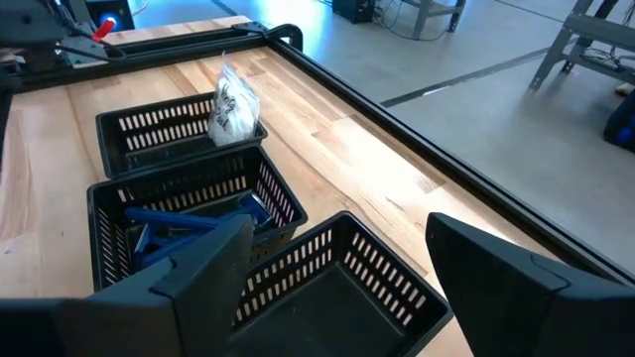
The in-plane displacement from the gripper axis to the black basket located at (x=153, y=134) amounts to 20cm to the left and 3cm down.
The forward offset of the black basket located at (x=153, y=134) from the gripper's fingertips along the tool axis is 28cm.
